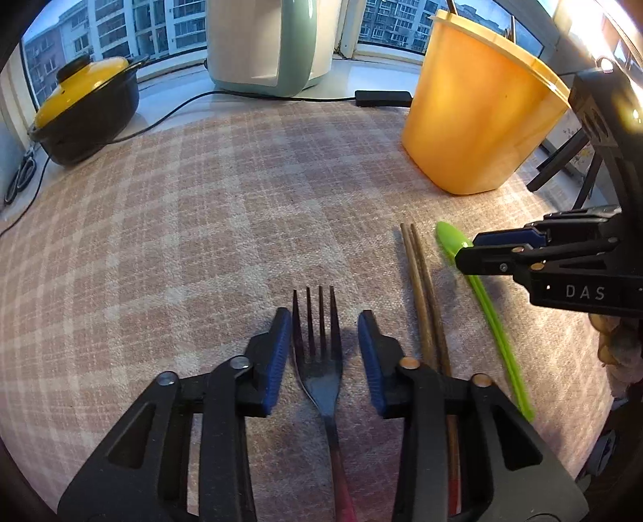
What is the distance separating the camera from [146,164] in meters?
0.169

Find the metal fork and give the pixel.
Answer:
[320, 361]

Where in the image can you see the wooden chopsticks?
(422, 293)

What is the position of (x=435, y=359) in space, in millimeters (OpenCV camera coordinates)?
(65, 61, 122)

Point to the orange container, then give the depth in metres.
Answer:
(478, 121), 0.127 metres

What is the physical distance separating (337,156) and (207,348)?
0.559 feet

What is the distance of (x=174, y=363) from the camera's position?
0.104 meters

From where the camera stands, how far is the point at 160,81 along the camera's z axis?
0.884ft

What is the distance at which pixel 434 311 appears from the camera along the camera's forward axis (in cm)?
13.5

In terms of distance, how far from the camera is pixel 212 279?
0.131 meters

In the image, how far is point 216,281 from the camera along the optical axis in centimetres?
13.1

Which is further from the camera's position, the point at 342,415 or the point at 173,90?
the point at 173,90

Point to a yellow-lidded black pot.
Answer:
(84,109)

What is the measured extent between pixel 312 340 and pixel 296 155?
14.2 centimetres

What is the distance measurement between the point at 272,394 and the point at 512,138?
0.695 feet

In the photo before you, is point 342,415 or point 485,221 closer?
point 342,415

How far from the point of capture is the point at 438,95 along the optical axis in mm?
144

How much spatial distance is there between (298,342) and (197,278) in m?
0.068

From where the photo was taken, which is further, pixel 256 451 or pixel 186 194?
pixel 186 194

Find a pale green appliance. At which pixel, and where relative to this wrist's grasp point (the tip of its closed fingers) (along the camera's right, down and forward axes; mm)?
(273, 44), offset (-50, -250, 52)

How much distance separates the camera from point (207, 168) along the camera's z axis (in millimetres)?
172

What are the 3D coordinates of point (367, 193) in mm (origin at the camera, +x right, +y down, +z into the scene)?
(33, -45, 178)
